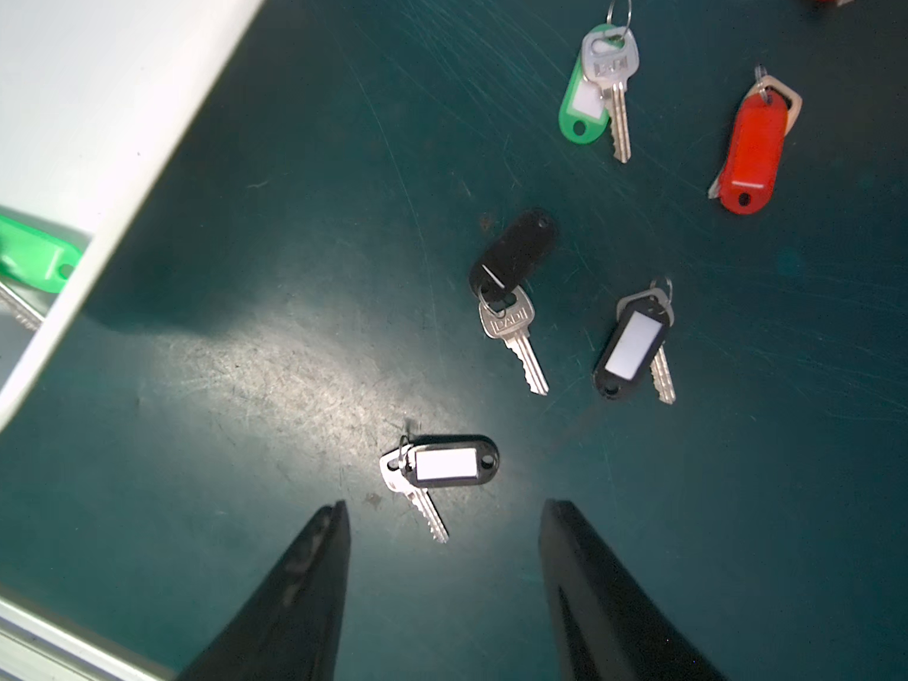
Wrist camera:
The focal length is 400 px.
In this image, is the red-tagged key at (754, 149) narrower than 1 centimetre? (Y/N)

N

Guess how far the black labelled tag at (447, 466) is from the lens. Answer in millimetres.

200

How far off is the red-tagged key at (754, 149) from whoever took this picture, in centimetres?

17.6

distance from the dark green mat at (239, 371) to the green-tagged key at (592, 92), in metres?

0.210

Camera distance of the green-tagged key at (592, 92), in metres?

0.181

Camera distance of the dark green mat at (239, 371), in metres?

0.202

